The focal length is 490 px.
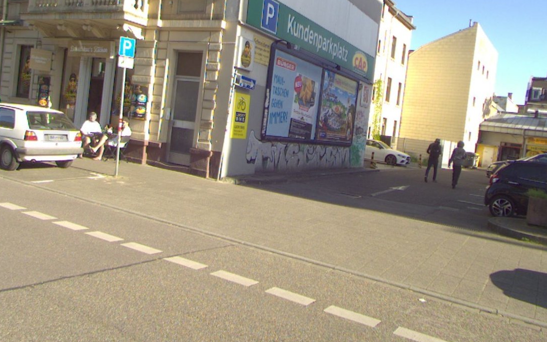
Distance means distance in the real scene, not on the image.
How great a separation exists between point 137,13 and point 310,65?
604cm

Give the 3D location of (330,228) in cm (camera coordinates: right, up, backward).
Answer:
(103, -100, -903)

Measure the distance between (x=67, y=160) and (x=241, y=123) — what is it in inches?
185

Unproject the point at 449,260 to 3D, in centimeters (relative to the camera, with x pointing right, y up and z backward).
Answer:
(272, -132, -783)

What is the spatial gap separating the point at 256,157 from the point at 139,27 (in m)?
5.04

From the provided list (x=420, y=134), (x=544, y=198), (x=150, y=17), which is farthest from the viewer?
(x=420, y=134)

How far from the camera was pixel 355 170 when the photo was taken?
21850 millimetres

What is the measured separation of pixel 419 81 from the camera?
1795 inches

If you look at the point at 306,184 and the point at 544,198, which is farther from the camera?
the point at 306,184

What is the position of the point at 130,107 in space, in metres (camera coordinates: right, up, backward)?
(-4.43, 1.88, -15.09)

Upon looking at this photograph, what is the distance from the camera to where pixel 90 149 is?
45.9ft

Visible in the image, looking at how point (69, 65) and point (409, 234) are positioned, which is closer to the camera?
point (409, 234)

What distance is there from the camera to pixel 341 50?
62.9ft

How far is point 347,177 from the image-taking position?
18.7m

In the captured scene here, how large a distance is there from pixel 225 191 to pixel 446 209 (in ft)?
19.7

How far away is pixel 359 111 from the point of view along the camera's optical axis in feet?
72.3

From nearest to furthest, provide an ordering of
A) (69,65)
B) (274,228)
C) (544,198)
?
(274,228)
(544,198)
(69,65)

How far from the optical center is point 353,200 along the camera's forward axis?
13095mm

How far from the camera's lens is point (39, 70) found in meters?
16.2

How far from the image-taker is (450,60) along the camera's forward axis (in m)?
44.2

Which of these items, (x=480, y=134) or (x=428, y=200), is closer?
(x=428, y=200)

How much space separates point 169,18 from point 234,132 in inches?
151

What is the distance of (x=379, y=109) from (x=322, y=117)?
2104 cm
